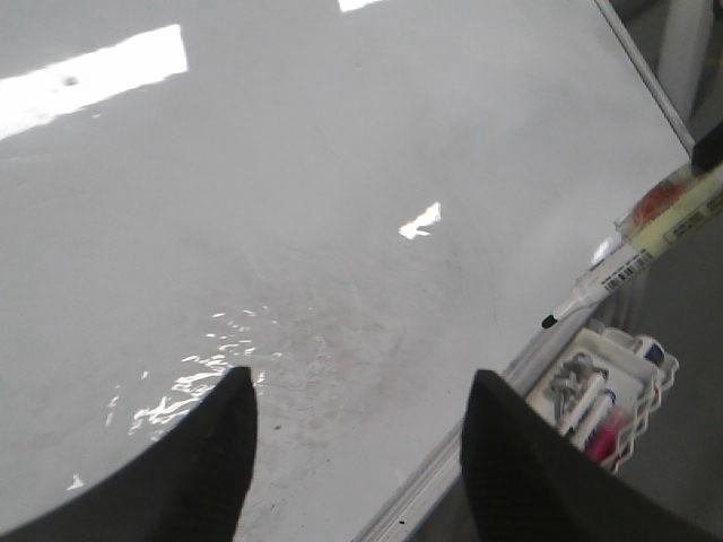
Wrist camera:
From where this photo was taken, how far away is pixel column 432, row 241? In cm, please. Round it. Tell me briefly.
The camera is 34 cm from pixel column 432, row 241.
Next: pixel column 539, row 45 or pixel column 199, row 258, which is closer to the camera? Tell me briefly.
Pixel column 199, row 258 is nearer.
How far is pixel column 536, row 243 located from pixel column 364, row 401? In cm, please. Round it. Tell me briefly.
That's roughly 19 cm.
